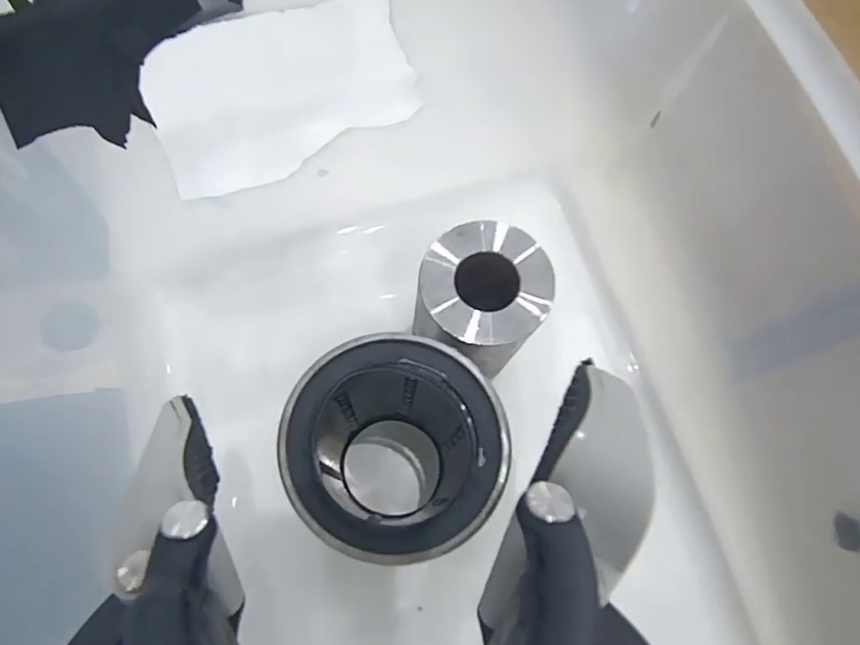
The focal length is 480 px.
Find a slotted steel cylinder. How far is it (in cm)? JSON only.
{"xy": [486, 304], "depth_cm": 13.7}
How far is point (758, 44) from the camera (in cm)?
10.9
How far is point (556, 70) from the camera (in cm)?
15.4
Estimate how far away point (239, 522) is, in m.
0.173
